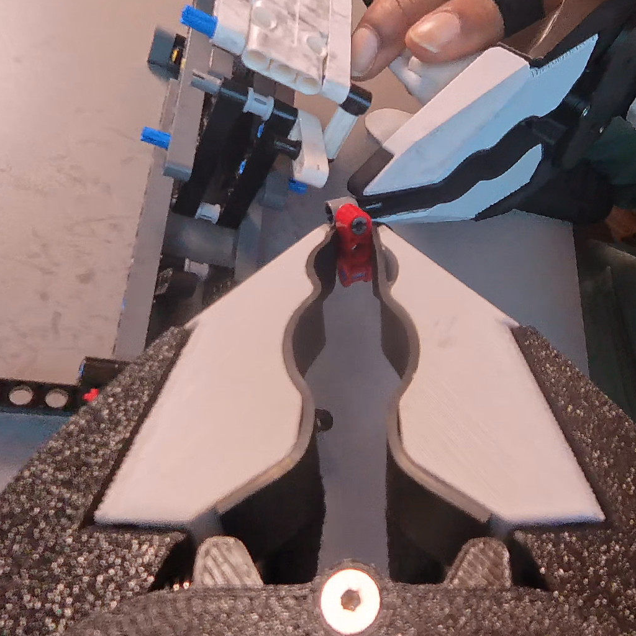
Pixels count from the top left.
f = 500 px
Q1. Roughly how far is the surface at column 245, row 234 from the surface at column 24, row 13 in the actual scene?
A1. It's about 122 millimetres.

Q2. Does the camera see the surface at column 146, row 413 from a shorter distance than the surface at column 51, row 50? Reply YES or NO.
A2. YES.

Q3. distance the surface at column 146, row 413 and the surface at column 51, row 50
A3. My estimate is 180 millimetres.

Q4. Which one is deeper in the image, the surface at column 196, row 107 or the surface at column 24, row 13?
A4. Probably the surface at column 24, row 13.

